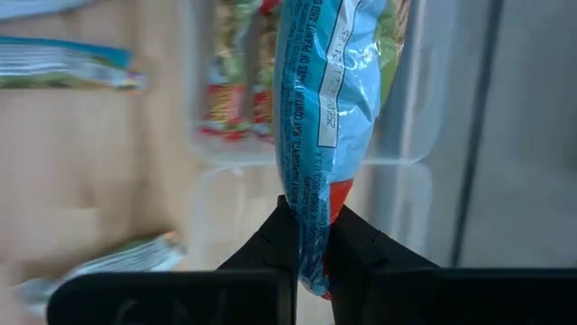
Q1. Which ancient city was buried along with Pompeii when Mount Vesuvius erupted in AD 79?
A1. Herculaneum

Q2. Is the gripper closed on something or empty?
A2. Closed on something

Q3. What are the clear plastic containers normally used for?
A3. Storing or sorting items

Q4. Say which is more distant from the camera: the spot at [242, 159] or the spot at [453, 97].
A4. spot at [453, 97]

Q5. For this image, is the spot at [272, 233] less than 4 centimetres away from the camera?
A5. No

Q6. How far from the spot at [242, 159] is the bright blue bar at [329, 99] in centimetres? Round it. Leave out the unit.
A6. 21

Q7. Which one's nearer, the spot at [217, 35] or the bright blue bar at [329, 99]?
A7. bright blue bar at [329, 99]

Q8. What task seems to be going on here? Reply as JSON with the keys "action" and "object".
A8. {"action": "picking up and moving", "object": "wrapped packet"}

